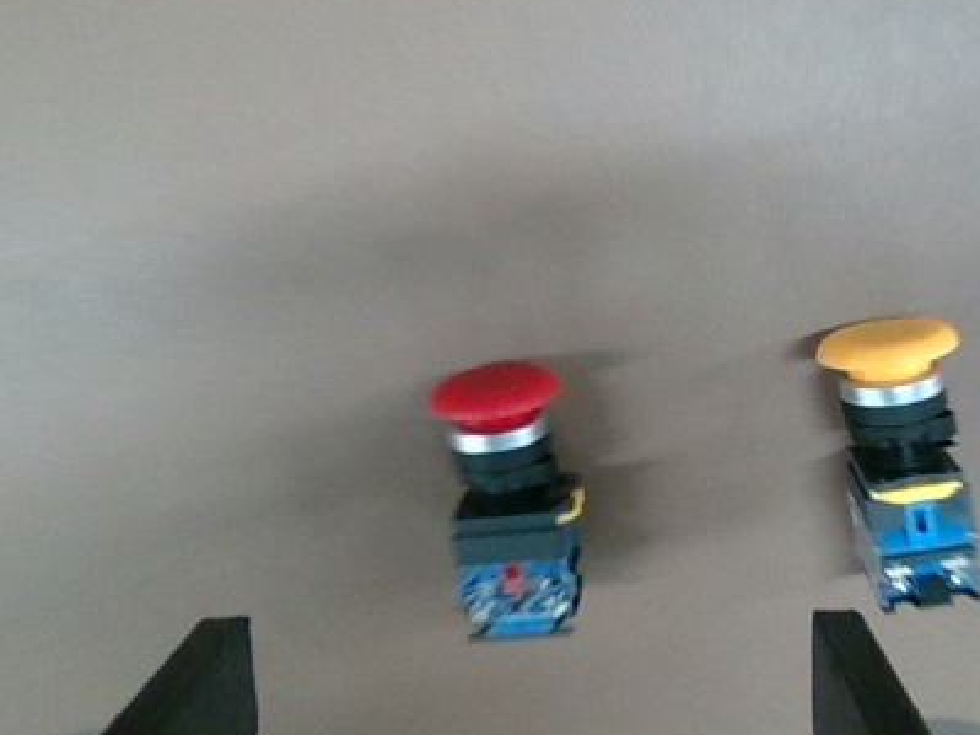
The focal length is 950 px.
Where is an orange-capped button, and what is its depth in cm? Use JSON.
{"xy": [902, 455], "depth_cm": 26.3}
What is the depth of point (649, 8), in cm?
27.6
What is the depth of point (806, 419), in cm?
29.2
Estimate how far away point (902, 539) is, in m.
0.262
